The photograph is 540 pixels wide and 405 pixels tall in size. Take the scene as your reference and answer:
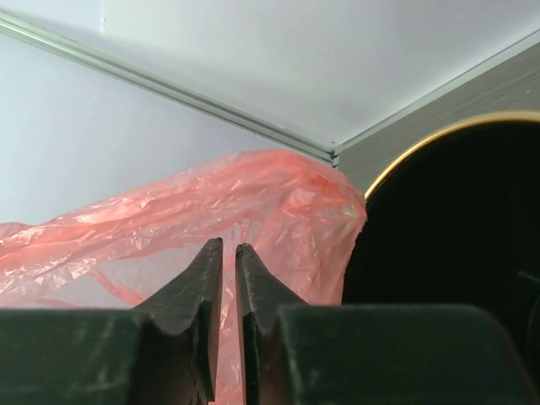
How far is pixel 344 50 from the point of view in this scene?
0.65 m

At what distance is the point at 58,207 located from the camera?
2.208 feet

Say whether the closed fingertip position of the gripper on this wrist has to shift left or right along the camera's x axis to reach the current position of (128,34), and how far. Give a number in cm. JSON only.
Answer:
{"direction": "left", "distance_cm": 26.4}

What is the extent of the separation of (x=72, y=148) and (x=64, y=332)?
78.6 cm

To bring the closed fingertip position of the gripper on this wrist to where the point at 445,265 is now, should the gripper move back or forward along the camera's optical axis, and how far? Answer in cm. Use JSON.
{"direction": "forward", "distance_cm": 21.3}

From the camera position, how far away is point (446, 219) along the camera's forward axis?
340mm

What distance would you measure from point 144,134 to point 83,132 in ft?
0.41

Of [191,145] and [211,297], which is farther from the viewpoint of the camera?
[191,145]

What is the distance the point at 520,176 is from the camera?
0.29 m

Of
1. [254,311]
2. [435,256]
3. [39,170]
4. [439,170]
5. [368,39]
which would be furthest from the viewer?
[39,170]

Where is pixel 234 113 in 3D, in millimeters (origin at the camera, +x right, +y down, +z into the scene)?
(-86, -212, 872)

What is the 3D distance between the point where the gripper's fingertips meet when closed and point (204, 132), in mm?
736

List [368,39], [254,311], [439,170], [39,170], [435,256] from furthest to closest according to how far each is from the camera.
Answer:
1. [39,170]
2. [368,39]
3. [435,256]
4. [439,170]
5. [254,311]

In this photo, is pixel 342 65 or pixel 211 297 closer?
pixel 211 297

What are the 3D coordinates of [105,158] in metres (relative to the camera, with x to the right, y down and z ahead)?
(-0.343, -0.092, 0.733)

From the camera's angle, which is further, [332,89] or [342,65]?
[332,89]

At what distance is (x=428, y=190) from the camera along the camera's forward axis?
1.035 ft

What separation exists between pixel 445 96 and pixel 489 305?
0.40 meters

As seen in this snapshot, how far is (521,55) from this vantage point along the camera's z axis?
0.55 m

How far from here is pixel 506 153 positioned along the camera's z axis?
0.27 m

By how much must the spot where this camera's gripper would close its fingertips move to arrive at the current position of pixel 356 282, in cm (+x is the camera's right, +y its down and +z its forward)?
(9.2, 5.0, 17.9)

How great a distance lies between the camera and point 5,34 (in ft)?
2.26

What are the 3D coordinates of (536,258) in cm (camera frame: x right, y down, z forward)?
(26.2, 5.6, 38.5)

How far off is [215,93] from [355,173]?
1.196 feet

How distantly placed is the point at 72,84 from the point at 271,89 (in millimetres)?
420

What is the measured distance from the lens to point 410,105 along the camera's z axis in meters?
0.73

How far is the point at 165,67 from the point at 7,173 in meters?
0.39
